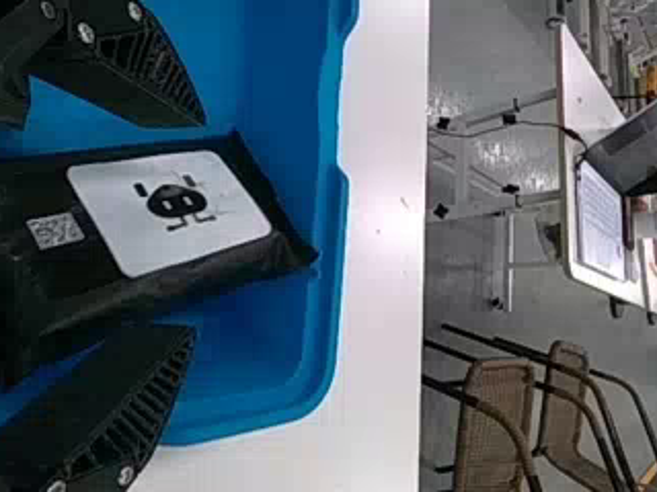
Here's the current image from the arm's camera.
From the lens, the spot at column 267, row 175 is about 24.9 cm away.
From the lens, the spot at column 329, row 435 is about 30.3 cm away.
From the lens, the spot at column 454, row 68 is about 198.9 cm away.
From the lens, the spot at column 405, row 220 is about 37.4 cm away.
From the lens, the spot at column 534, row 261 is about 234.8 cm away.
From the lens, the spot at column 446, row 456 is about 166.9 cm away.
